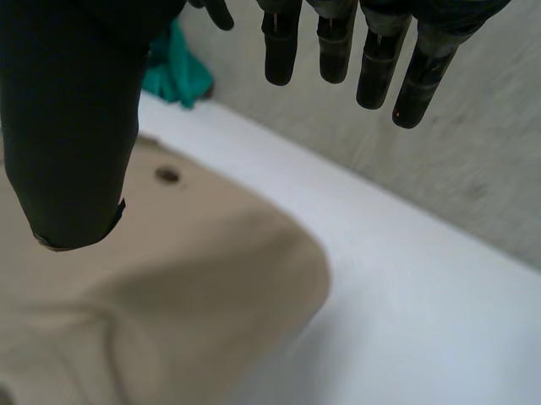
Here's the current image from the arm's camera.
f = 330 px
Which one is more in the foreground, pixel (512, 242) or the green cloth at (173, 72)? Reply in plain English. Answer: Of the two, pixel (512, 242) and the green cloth at (173, 72), the one nearest the camera is pixel (512, 242).
Pixel (434, 288) or pixel (439, 211): which one is nearer the camera? Reply in plain English. Answer: Of pixel (434, 288) and pixel (439, 211), the one in front from the camera's view is pixel (434, 288).
Looking at this photo, what's the depth of pixel (518, 221) (cm)? Reply in plain English. Answer: The depth at pixel (518, 221) is 52.3 centimetres.
Which is nearest the camera out of pixel (490, 291) and pixel (461, 108)? Reply in plain English. Answer: Pixel (490, 291) and pixel (461, 108) differ in depth, and the closer of them is pixel (490, 291).
What's the distance between pixel (527, 274) and pixel (518, 221) (cm)? Reply in plain English. Answer: Pixel (518, 221) lies at a distance from pixel (527, 274) of about 8.3 centimetres.
I need to know if pixel (527, 274) is closer than 87 centimetres to the camera. Answer: yes
If I drew a straight line from pixel (461, 108) to the green cloth at (173, 72), how long would it be (cm)? Reply in plain English. Answer: Going straight from pixel (461, 108) to the green cloth at (173, 72) covers 59.4 centimetres.
